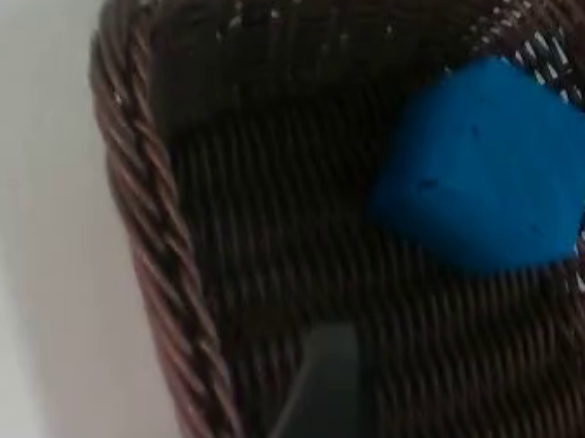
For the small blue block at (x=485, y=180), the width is 2.6 inches.
